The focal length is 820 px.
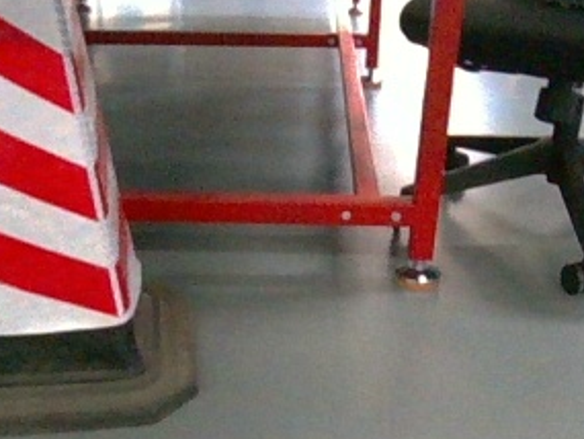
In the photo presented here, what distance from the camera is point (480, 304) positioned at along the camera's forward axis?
135.7 centimetres

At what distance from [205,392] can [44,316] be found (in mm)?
240

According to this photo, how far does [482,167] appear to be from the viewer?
62.84 inches

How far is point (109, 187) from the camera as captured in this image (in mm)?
1103

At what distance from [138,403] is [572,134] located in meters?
0.996

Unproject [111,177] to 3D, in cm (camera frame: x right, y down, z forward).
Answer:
(-24.1, -5.4, 111.2)

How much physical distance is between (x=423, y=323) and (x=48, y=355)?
0.580m

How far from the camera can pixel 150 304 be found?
4.117 ft

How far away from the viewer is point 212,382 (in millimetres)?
1139

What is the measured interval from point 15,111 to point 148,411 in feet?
1.323

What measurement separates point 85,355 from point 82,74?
359 millimetres

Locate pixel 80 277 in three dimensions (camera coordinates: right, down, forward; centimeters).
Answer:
(-27.2, 7.6, 105.5)

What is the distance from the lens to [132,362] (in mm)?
1096

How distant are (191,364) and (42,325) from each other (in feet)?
0.693

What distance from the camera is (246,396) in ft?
3.633

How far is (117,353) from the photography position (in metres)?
1.088

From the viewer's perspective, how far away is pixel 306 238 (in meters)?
1.586

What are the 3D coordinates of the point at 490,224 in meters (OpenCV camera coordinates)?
(0.396, 0.013, 1.663)
